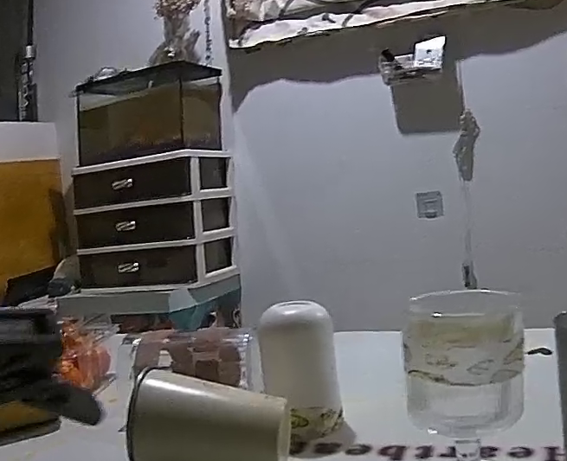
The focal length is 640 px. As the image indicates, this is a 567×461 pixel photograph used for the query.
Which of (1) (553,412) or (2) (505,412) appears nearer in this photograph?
(2) (505,412)

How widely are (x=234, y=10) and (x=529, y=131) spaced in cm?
70.8

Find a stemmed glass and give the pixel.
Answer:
(461, 395)

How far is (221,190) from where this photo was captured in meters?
1.465

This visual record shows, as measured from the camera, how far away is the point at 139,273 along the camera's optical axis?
1.394 m

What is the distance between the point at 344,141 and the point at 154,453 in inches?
42.42

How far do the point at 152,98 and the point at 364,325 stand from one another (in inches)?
27.37

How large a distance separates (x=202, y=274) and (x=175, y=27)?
22.72 inches

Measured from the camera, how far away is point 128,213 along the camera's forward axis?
139.3cm

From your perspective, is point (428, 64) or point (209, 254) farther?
point (209, 254)

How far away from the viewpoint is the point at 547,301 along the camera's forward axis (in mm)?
1258

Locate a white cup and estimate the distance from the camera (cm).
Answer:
[298,361], 49.2 cm

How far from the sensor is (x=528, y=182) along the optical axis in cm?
126.0

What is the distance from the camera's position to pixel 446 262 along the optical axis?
1.345 meters

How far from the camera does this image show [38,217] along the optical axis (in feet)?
5.426

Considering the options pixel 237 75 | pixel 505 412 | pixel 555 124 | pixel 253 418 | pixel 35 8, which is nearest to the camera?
pixel 505 412

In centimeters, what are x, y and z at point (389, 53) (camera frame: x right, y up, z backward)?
(21.2, 38.4, -134.1)

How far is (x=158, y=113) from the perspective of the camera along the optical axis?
1.386m

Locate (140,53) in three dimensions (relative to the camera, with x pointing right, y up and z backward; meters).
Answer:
(-0.383, 0.456, -1.602)
